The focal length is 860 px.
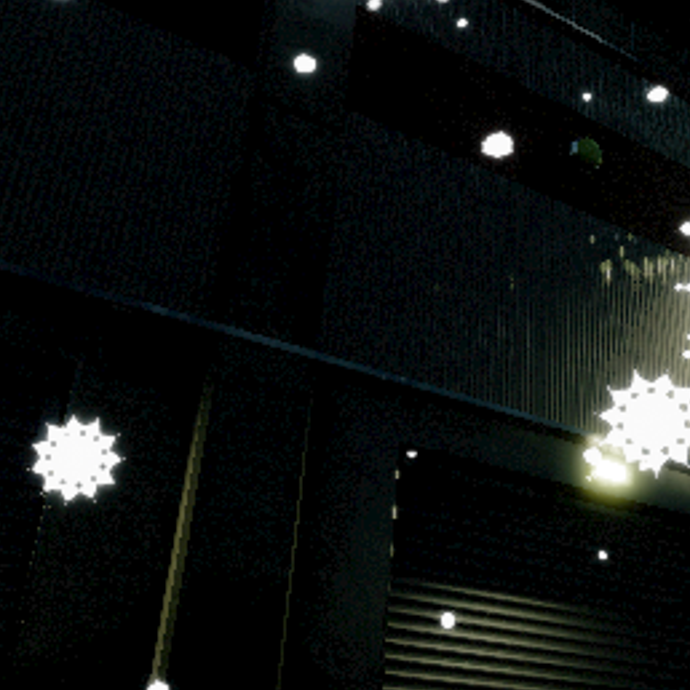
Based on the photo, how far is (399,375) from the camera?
8492mm

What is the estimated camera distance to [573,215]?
34.4ft

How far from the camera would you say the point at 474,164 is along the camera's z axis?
990 cm

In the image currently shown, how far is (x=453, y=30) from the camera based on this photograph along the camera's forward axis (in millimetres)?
10412

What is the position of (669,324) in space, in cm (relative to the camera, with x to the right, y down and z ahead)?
(415, -28, 1078)

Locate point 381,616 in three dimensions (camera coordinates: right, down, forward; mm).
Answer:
(345, 2372, 7628)

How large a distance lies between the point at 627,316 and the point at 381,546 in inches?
182

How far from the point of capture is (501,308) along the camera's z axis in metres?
9.43

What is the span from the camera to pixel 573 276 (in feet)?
33.3

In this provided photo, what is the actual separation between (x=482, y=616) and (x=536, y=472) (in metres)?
1.56

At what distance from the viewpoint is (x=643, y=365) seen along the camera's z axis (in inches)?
406

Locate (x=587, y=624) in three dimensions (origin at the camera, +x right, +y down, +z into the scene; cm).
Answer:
(260, 294, 916)

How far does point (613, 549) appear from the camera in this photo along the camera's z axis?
31.7 feet

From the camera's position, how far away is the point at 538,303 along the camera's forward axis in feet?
32.0
